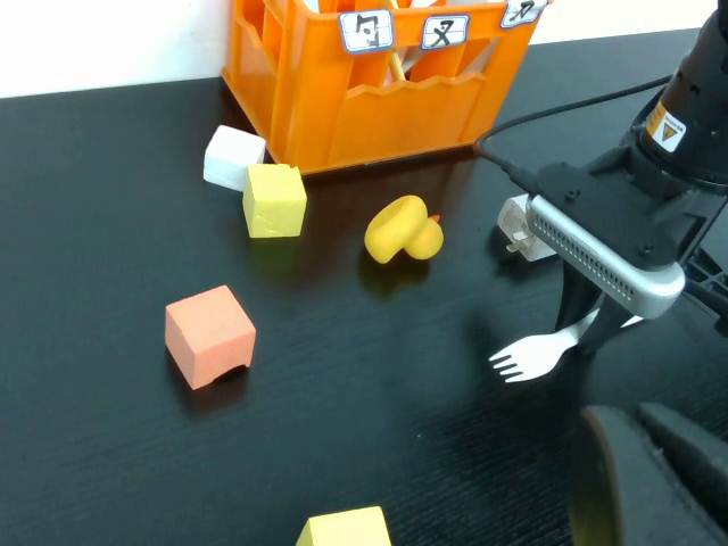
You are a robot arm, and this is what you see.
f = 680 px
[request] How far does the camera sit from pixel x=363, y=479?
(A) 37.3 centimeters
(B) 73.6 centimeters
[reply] A
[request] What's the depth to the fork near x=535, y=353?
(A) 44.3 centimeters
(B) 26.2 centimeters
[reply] A
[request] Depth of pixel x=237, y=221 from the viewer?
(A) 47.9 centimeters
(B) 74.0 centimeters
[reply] A
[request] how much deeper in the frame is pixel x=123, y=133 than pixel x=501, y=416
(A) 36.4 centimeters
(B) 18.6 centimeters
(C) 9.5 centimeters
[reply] C
